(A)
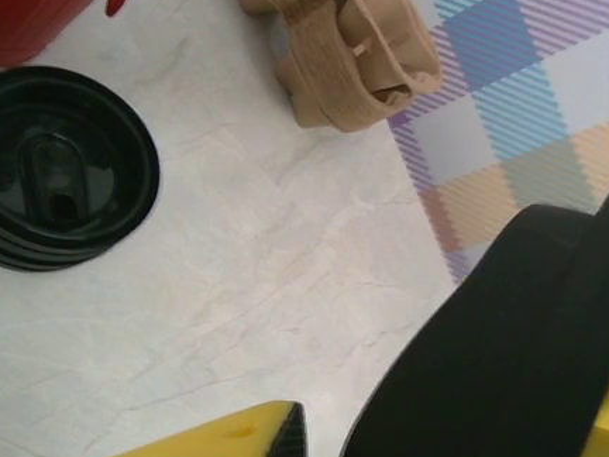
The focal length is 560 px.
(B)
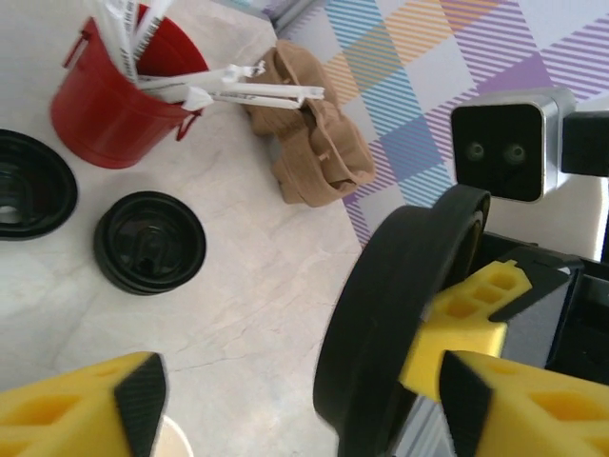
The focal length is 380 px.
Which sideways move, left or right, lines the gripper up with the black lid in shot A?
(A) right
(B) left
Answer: B
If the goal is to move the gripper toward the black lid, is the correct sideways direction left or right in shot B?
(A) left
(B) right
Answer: A
